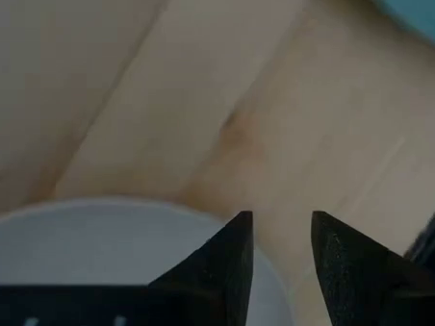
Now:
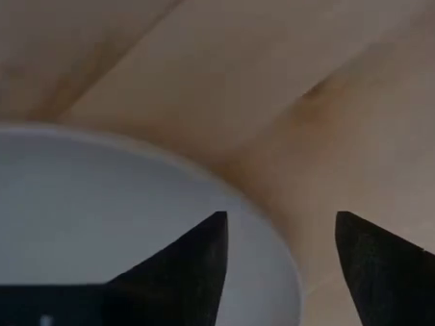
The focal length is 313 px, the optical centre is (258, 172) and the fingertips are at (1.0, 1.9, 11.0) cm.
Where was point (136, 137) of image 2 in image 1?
[113, 194]
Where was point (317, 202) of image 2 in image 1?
[269, 205]
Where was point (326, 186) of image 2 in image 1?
[270, 189]
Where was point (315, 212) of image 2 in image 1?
[273, 216]
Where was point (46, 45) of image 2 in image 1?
[26, 147]
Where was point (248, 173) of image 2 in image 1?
[205, 198]
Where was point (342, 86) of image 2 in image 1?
[248, 112]
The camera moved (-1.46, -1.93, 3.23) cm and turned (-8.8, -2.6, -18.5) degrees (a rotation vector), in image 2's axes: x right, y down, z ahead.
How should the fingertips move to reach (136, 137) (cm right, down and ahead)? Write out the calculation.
Match in image 1: (113, 194)
Lens distortion: small
Without the rotation = (113, 194) rotated by (8.8, 2.6, 18.5) degrees = (136, 102)
Parallax in y = 102 - 137 = -35 px
Pixels from centre = 102 - 172 = -70 px
Depth = (focal length * move down - pixels from centre * move ahead) / parallax = (313 * (-1.93) - (-70) * 3.23) / (-35) = (-604.09 - (-226.1)) / (-35) = -377.99 / (-35) = 10.8 cm
Right of the camera = (x - centre x) * depth / focal length = (136 - 258) * 10.8 / 313 = -4.2 cm
Down from the camera = (y - centre y) * depth / focal length = (137 - 172) * 10.8 / 313 = -1.2 cm
Offset = (right, down, depth) - fingertips = (-4.2, -1.2, 10.8) - (1.0, 1.9, 11.0) = (-5.2, -3.1, -0.2) cm
Between the fingers? no
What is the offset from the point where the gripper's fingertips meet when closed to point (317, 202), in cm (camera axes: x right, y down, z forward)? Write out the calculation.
Match in image 1: (269, 205)
Lens distortion: small
Without the rotation = (269, 205) rotated by (8.8, 2.6, 18.5) degrees = (280, 162)
Parallax in y = 162 - 202 = -40 px
Pixels from centre = 162 - 172 = -10 px
Depth = (focal length * move down - pixels from centre * move ahead) / parallax = (313 * (-1.93) - (-10) * 3.23) / (-40) = (-604.09 - (-32.3)) / (-40) = -571.79 / (-40) = 14.3 cm
Right of the camera = (x - centre x) * depth / focal length = (317 - 258) * 14.3 / 313 = 2.7 cm
Down from the camera = (y - centre y) * depth / focal length = (202 - 172) * 14.3 / 313 = 1.4 cm
Offset = (right, down, depth) - fingertips = (2.7, 1.4, 14.3) - (1.0, 1.9, 11.0) = (1.7, -0.5, 3.3) cm
Between the fingers? no
